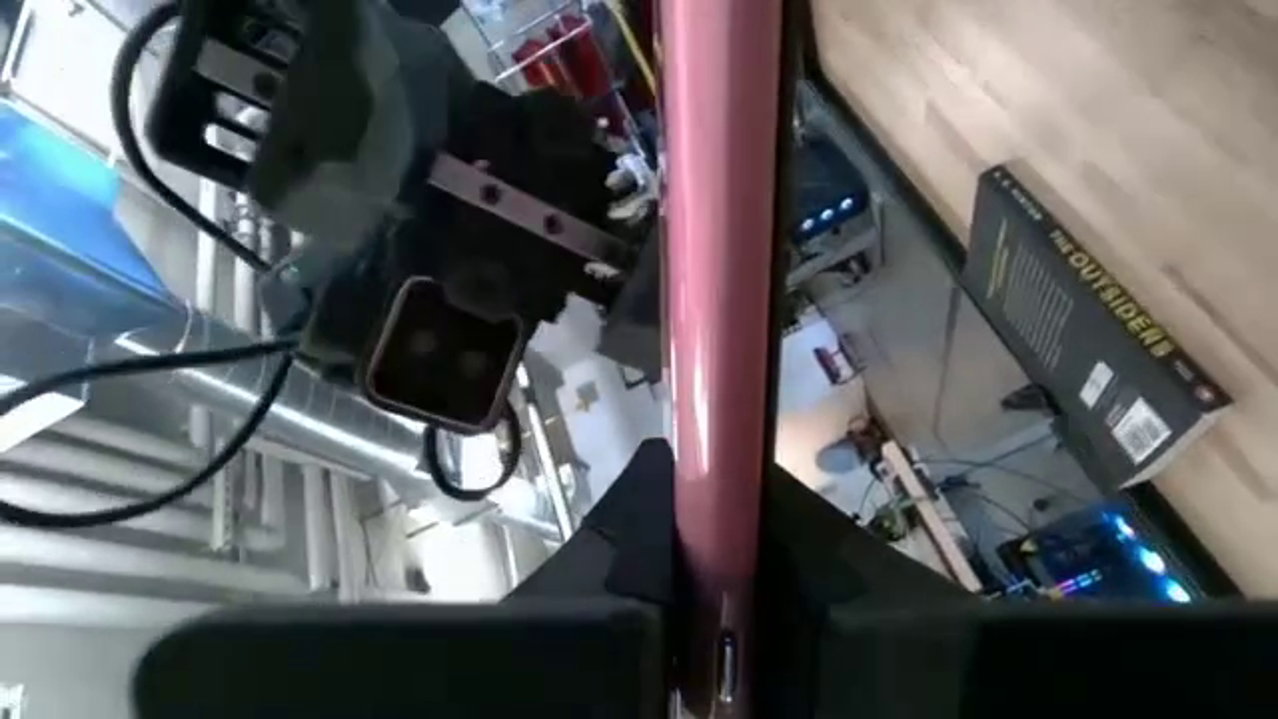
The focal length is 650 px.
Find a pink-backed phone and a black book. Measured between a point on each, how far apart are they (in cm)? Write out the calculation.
Pink-backed phone: pixel (721, 32), depth ~ 6.2 cm
Black book: pixel (1139, 398), depth ~ 40.4 cm
Offset in the image plane ~ 31.0 cm
Depth offset = 40.4 - 6.2 = 34.2 cm
Total distance = sqrt(offset in the image plane**2 + depth offset**2) = sqrt(31.0**2 + 34.2**2) = 46.2 cm
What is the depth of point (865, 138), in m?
0.685
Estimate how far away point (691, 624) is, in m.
0.081
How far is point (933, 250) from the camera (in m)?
0.612
